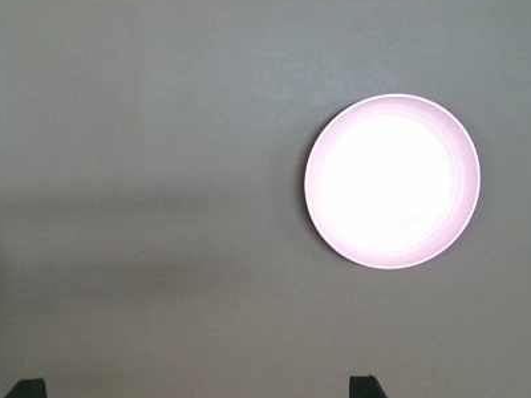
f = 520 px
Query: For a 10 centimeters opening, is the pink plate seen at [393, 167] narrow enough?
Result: no
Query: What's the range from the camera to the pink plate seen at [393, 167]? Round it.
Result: 58 centimeters
